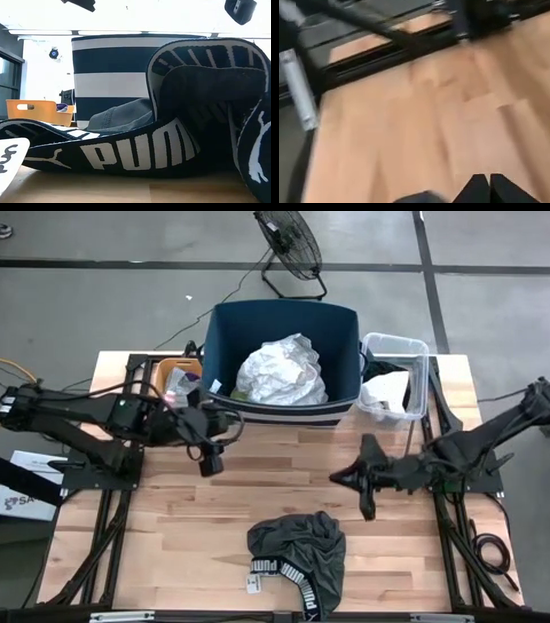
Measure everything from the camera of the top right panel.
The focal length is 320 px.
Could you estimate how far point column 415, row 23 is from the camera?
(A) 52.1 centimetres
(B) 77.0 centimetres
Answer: B
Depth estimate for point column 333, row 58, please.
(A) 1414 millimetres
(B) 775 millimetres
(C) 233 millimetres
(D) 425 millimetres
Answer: B
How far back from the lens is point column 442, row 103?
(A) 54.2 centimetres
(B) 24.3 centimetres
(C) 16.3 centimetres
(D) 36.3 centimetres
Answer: A
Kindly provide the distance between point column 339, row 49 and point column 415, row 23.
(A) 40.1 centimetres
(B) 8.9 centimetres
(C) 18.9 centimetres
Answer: C
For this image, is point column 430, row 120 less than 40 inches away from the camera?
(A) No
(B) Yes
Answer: B
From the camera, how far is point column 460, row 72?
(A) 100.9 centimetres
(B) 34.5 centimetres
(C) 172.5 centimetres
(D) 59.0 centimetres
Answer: D
